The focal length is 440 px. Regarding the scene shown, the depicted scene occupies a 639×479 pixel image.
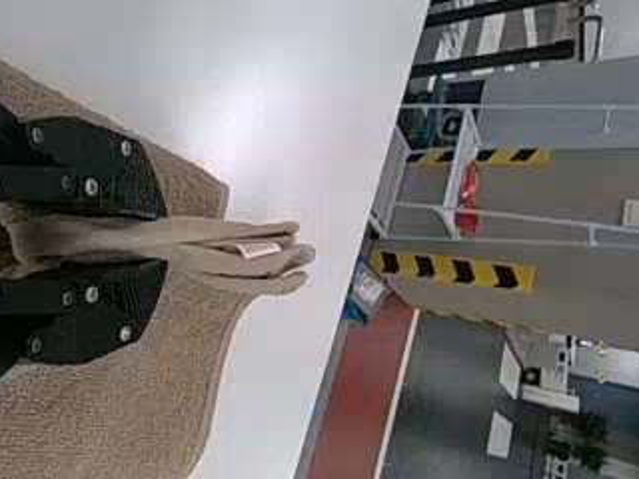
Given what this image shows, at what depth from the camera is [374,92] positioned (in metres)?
0.51

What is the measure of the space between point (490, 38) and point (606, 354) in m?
10.00

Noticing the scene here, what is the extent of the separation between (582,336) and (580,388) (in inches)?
425.84

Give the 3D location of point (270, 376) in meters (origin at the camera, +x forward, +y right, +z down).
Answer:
(0.391, -0.044, 0.123)

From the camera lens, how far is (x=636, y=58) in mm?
2047

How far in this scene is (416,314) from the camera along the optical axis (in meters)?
3.05

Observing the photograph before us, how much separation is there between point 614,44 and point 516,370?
5.66m

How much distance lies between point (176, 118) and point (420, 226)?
79.13 inches

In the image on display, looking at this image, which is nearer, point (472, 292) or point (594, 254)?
point (594, 254)

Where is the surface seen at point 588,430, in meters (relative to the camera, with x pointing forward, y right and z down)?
(10.838, 6.698, 4.762)

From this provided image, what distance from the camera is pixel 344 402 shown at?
2384 millimetres

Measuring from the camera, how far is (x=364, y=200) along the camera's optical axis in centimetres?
50.8

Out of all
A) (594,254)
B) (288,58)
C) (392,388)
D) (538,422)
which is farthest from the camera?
(538,422)

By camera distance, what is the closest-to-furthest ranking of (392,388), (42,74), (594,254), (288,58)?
1. (42,74)
2. (288,58)
3. (594,254)
4. (392,388)

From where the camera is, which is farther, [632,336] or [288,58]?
[632,336]

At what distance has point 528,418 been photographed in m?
8.41

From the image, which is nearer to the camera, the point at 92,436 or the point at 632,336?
the point at 92,436

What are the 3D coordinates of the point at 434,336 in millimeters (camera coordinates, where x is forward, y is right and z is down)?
(3467, 912, 771)

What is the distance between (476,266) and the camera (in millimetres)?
2026

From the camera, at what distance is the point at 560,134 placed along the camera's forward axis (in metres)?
2.09

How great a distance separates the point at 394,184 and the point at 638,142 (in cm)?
109.3

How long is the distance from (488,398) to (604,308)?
3895 mm

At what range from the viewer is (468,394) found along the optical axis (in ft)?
14.73
